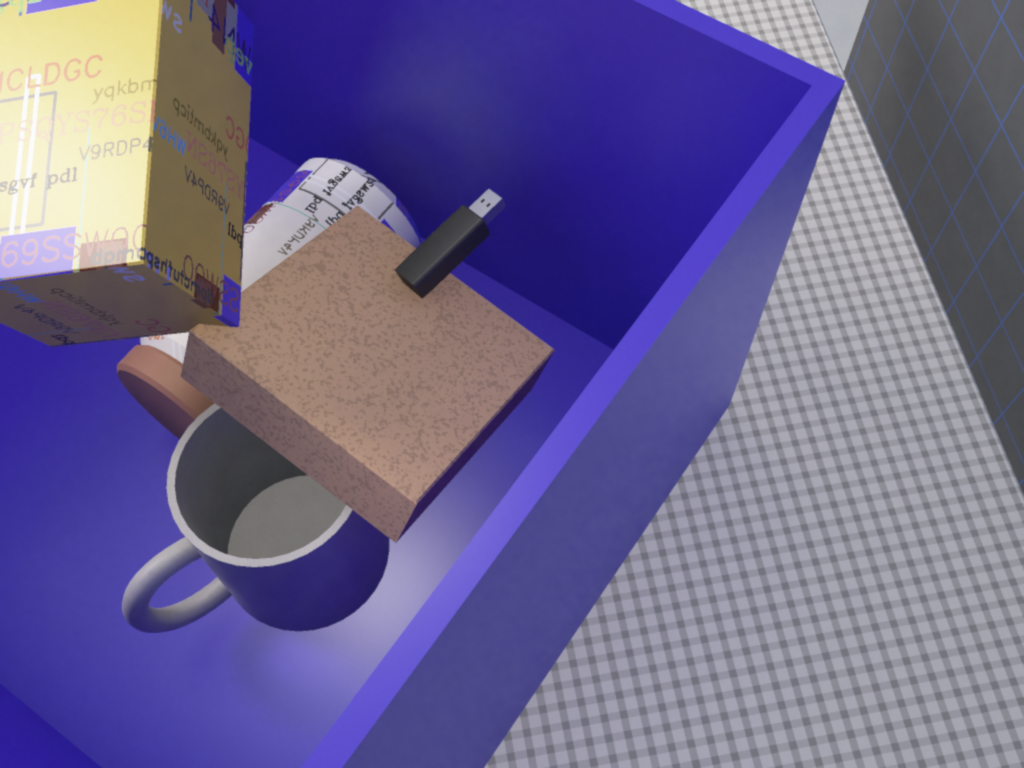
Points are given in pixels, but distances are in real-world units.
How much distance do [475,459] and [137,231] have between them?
216 mm

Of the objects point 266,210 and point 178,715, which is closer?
point 178,715

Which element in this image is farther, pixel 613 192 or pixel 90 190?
pixel 613 192

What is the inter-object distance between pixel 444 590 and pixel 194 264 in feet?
0.549

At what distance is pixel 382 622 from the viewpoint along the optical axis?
1.585ft

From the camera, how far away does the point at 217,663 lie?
1.561 ft

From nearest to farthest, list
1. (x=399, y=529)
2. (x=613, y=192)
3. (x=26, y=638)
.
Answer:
(x=399, y=529) → (x=613, y=192) → (x=26, y=638)

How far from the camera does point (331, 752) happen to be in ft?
0.817

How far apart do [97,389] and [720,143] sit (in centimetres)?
32.5

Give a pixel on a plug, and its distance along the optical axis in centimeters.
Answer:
[449, 244], 43.3 centimeters

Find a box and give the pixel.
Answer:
[366, 371]

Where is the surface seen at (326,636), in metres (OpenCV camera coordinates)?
(-0.080, 0.109, 0.481)

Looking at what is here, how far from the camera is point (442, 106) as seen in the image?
47.0 cm

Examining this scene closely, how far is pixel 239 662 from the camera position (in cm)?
47.6

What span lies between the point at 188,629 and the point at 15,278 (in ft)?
0.628

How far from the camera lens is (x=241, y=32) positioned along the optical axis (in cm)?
42.5

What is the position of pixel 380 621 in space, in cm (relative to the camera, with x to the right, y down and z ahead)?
(-5.7, 10.3, 48.3)

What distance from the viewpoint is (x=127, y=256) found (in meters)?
0.345

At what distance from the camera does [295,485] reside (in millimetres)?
509
